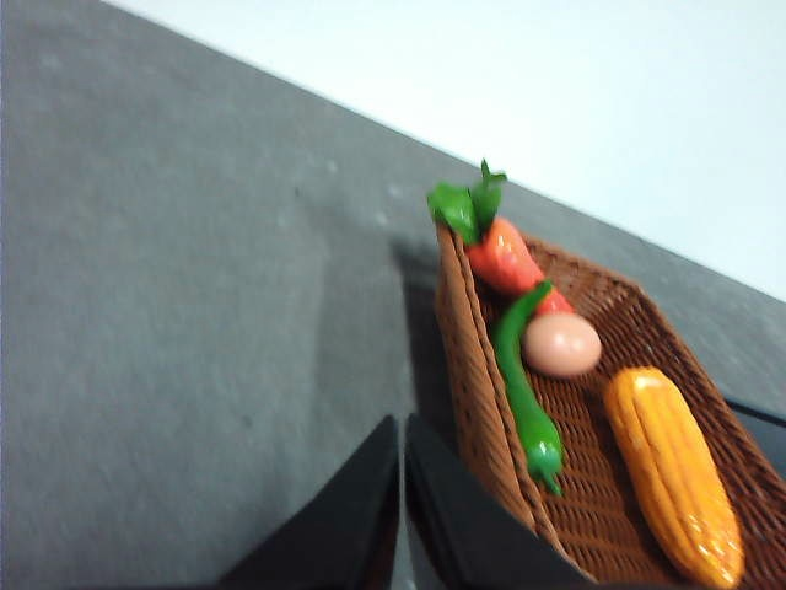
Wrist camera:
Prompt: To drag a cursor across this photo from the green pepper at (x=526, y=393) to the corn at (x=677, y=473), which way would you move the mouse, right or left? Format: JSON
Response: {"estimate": "right"}

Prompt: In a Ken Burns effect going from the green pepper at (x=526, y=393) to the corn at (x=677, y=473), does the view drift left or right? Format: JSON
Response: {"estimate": "right"}

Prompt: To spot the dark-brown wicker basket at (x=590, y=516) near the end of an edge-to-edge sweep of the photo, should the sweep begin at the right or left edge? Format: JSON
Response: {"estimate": "left"}

